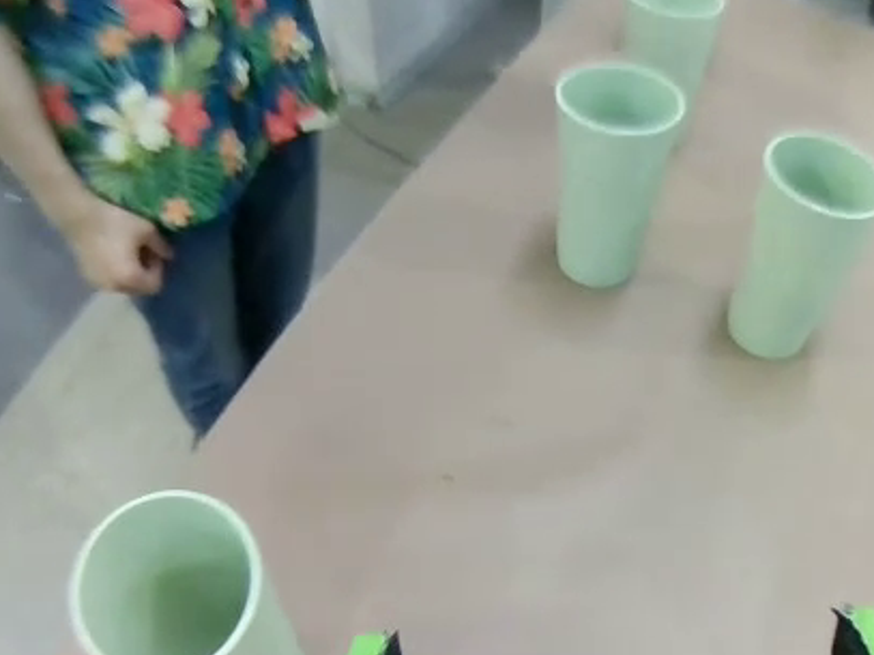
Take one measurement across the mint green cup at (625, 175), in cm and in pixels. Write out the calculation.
Physical size ≈ 7.1 cm
Opposite edges: (561, 175), (662, 175)
Size in pixels = 662 - 561 = 101 px
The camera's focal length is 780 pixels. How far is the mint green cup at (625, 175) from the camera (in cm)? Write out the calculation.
Depth = focal length · physical size / size in pixels = 780 · 7.1 / 101 = 54.8 cm
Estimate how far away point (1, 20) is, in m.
0.49
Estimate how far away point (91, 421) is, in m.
1.59
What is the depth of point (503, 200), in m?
0.68
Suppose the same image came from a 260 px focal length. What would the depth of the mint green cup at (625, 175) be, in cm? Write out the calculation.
Depth = focal length · physical size / size in pixels = 260 · 7.1 / 101 = 18.3 cm
